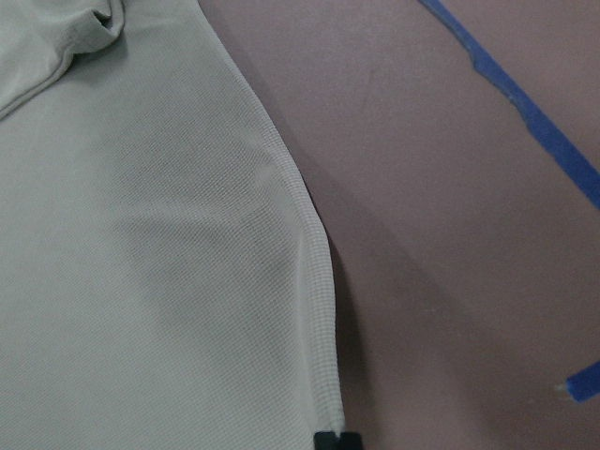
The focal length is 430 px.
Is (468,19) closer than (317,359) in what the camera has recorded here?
No

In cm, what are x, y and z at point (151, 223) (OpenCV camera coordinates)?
(-9.3, 0.0, 26.9)

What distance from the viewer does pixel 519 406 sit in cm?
18.4

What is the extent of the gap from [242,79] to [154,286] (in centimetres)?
13.5

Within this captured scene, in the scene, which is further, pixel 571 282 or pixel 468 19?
pixel 468 19

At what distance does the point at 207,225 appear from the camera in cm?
25.3

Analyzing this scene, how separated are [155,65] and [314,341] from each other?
21.4 centimetres

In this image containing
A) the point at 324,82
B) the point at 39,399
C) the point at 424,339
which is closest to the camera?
the point at 424,339

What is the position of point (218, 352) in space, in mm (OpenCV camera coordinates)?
(-45, 71, 237)

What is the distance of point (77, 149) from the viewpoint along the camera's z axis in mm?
303

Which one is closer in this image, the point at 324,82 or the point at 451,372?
the point at 451,372

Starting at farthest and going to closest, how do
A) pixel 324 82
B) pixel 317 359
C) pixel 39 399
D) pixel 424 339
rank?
pixel 39 399, pixel 324 82, pixel 424 339, pixel 317 359

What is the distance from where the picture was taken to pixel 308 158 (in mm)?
238

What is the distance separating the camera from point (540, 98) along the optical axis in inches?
7.91

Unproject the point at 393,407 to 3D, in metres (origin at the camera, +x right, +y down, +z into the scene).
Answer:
(0.043, 0.086, 0.202)

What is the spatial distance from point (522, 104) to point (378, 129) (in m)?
0.068

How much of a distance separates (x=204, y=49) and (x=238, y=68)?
0.030 metres

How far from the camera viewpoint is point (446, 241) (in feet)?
0.674

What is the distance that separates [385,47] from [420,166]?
7.0cm

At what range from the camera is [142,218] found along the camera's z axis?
0.272 metres

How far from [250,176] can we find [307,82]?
0.206 feet

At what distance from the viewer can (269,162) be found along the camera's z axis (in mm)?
245

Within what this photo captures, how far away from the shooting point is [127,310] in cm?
26.5
